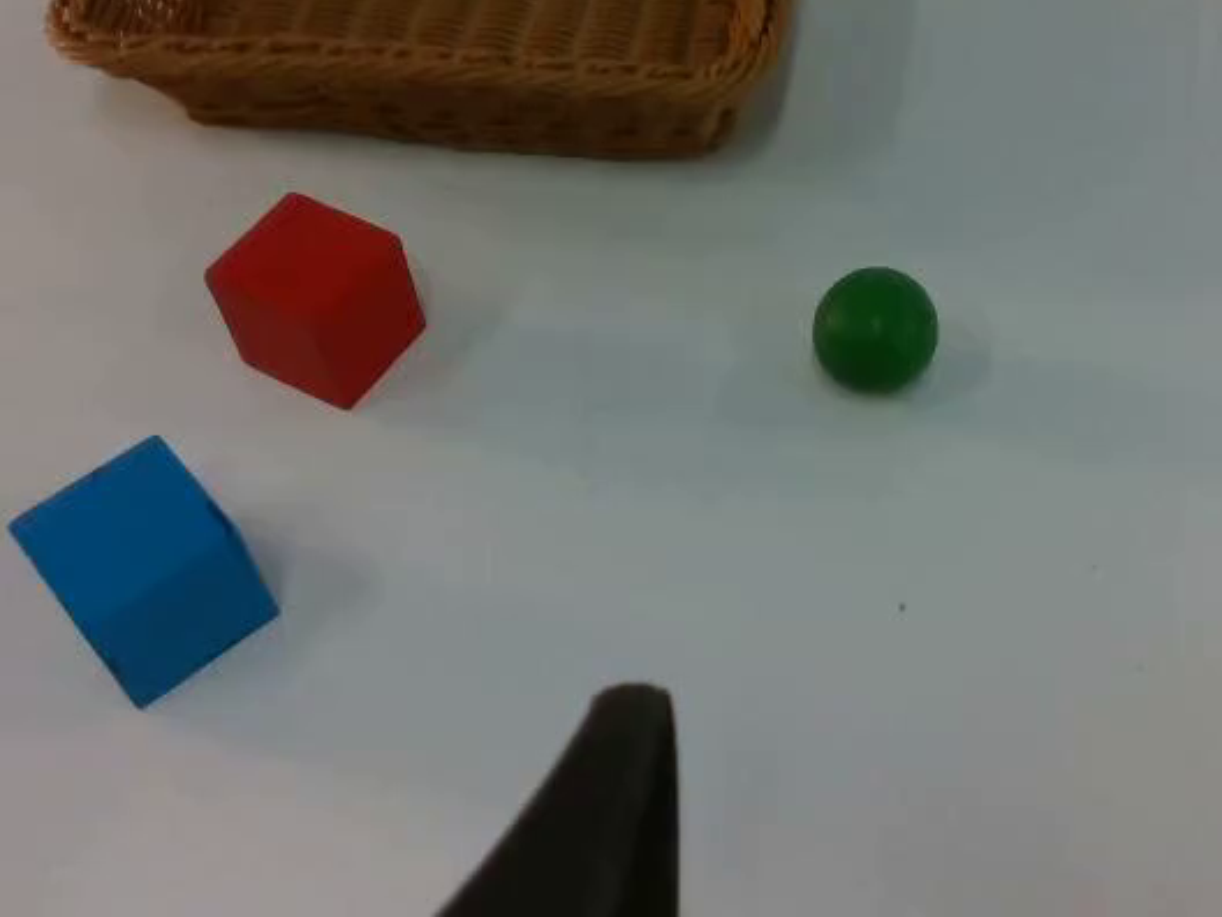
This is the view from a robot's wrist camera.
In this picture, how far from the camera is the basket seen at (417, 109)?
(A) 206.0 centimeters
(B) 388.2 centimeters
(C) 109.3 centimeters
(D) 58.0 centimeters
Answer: D
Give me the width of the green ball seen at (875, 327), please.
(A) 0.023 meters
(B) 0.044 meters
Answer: B
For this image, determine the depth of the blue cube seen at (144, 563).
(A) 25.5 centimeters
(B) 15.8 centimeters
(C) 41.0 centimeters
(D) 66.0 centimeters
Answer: C
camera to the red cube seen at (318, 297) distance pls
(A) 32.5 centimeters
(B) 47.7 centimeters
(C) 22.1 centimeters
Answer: B
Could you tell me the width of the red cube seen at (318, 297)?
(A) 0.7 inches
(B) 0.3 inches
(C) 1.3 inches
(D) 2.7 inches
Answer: D
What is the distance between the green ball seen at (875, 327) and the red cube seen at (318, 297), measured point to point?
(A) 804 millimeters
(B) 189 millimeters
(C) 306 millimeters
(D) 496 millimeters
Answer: B
